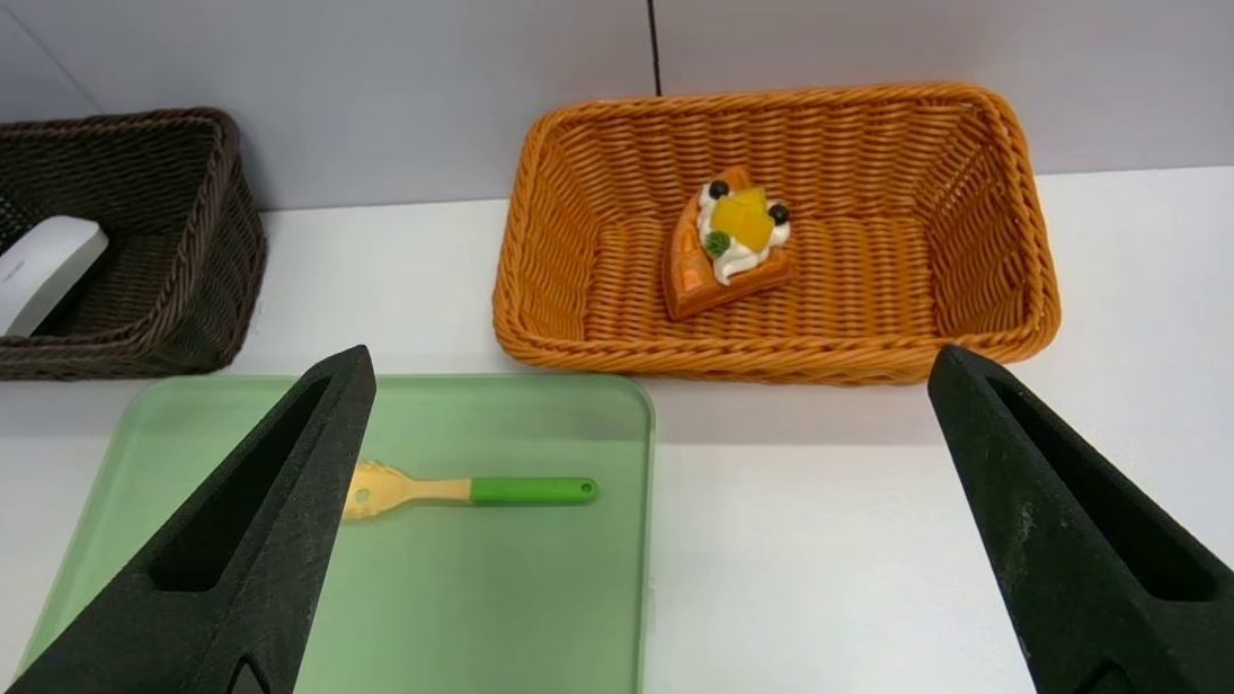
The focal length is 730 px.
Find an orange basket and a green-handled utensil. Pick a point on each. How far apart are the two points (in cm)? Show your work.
Orange basket: pixel (893, 166), depth ≈ 47.3 cm
Green-handled utensil: pixel (382, 489), depth ≈ 45.7 cm
Offset across the image ≈ 38.7 cm
Depth offset = 47.3 - 45.7 = 1.6 cm
Total distance = √(offset across the image² + depth offset²) = √(38.7² + 1.6²) = 38.7 cm
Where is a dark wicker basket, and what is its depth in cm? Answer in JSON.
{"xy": [136, 171], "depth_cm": 55.0}
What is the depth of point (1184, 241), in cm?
46.5
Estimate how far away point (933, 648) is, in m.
0.376
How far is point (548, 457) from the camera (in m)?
0.460
